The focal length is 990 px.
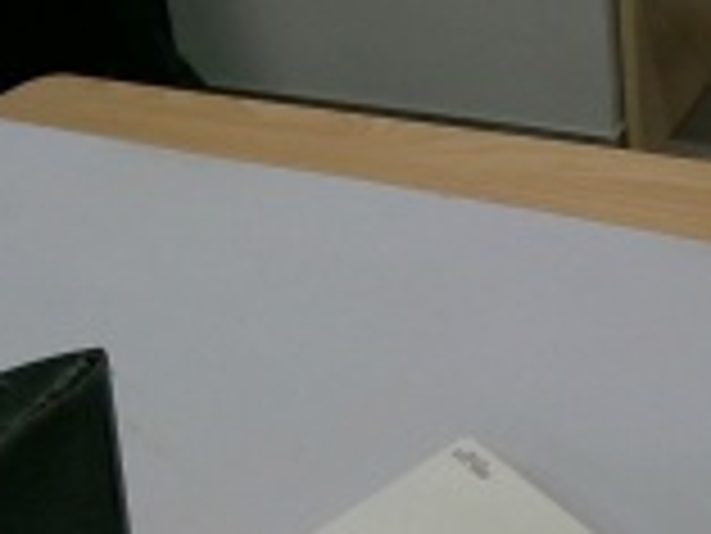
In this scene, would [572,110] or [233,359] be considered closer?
[233,359]

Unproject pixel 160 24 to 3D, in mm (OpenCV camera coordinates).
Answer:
(-307, -392, 1679)

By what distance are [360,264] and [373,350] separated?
2.36 inches

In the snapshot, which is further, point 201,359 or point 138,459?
point 201,359

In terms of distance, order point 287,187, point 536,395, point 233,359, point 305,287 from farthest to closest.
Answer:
point 287,187 > point 305,287 > point 233,359 > point 536,395

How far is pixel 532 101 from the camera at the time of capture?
162.5 cm

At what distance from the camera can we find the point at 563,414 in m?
0.317

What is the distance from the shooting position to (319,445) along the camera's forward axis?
33.0cm

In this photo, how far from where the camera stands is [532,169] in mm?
495

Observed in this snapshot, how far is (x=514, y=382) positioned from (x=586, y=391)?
26mm

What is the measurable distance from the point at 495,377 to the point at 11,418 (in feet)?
0.891

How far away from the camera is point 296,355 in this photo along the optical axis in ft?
1.226

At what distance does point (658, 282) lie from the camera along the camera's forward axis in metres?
0.364

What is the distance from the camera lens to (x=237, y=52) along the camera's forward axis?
1887 millimetres

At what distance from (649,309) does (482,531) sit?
135 mm

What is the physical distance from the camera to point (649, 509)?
10.86 inches

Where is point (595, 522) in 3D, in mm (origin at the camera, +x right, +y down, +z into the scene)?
(70, 74, 276)

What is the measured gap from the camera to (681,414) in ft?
0.999

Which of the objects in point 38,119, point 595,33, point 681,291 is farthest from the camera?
point 595,33

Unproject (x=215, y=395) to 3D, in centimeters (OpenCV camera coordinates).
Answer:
(-4.9, 4.7, 36.3)

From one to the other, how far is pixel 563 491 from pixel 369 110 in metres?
1.557

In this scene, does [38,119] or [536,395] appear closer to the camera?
[536,395]

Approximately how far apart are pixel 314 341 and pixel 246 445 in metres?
0.056
